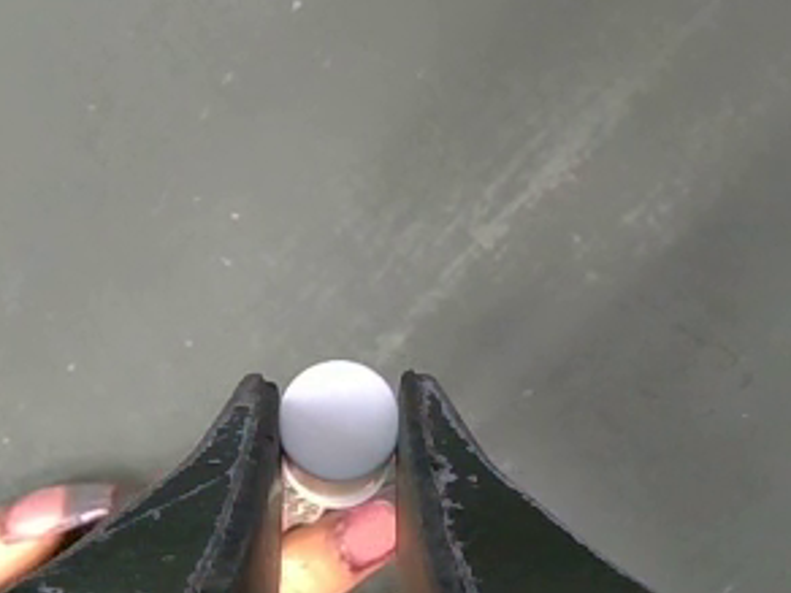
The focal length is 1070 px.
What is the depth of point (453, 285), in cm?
18.6
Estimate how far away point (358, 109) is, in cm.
19.0
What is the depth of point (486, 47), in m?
0.181
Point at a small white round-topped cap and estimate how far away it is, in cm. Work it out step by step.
Location: (339, 407)
Opposite edges: (338, 361), (338, 486)
Span in the image = 486 − 361 = 125 px
Physical span ≈ 1.6 cm
Distance from the camera = focal length × physical span / span in the image = 1070 × 1.6 / 125 = 13.7 cm
